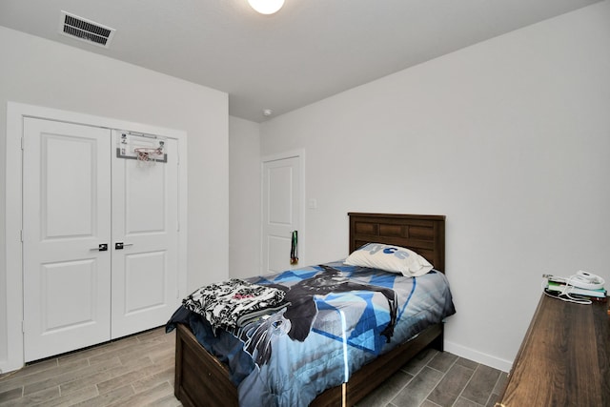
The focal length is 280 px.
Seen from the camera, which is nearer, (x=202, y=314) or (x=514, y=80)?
(x=202, y=314)

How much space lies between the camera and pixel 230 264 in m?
4.23

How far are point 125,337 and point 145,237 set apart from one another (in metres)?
0.99

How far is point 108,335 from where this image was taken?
103 inches

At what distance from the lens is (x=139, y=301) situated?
2812 millimetres

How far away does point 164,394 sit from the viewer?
191 cm

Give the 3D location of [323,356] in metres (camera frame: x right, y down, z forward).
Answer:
(0.09, 0.77, 1.37)

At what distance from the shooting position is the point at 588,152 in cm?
189

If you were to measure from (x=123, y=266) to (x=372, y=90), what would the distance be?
319 cm

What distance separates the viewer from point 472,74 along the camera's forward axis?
2.38m

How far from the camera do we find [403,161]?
9.28 ft

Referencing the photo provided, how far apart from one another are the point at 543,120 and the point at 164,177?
3.43m

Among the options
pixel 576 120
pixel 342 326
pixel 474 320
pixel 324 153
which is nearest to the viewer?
pixel 342 326

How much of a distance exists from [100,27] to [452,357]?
3.98 metres

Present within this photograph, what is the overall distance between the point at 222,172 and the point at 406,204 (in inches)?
85.1

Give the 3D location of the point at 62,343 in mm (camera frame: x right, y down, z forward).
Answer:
(-2118, 1223, 2404)

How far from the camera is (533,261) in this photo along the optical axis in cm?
208

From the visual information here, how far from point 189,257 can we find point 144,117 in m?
1.57

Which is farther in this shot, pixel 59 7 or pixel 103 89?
pixel 103 89

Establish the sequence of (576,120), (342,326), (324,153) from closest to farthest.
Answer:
(342,326)
(576,120)
(324,153)

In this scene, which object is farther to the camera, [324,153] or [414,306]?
[324,153]

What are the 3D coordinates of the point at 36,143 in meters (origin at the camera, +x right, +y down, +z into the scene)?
(-2.24, -0.50, 2.30)

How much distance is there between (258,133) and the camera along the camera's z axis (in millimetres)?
4594
